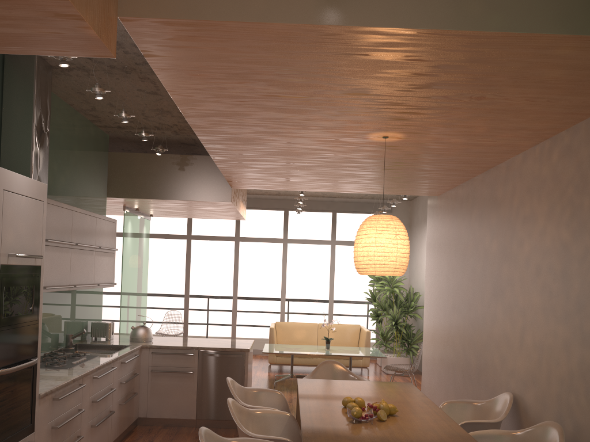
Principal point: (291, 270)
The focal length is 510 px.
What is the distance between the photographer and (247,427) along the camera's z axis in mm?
3696

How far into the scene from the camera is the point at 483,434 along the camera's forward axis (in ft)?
11.5

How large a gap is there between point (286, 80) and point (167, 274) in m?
8.51

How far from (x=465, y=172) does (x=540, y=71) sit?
2453mm

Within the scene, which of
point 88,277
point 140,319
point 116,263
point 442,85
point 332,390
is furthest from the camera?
point 116,263

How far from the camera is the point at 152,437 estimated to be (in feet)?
17.3

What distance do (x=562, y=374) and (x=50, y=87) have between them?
4457mm

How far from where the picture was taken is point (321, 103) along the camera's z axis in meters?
3.10

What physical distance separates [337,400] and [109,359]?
2.21 m

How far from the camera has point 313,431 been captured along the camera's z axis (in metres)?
3.03

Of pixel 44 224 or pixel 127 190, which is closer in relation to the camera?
pixel 44 224

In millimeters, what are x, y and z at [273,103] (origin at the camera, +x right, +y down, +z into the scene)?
(-106, -1026, 3121)

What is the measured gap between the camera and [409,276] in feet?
35.2

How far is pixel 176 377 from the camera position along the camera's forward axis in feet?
18.5

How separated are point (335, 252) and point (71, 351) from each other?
6.53 meters

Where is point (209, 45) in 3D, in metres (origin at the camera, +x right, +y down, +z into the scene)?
(-0.38, -1.04, 2.36)

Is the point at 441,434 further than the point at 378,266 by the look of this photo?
No

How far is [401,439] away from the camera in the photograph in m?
2.95

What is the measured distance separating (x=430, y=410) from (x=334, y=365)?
68.5 inches

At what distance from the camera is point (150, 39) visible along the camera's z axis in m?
2.32

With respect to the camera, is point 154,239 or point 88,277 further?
point 154,239

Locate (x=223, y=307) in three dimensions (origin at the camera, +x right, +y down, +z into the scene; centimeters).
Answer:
(-144, 78, 1077)

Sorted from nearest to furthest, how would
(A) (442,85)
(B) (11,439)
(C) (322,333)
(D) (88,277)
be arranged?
(A) (442,85) < (B) (11,439) < (D) (88,277) < (C) (322,333)
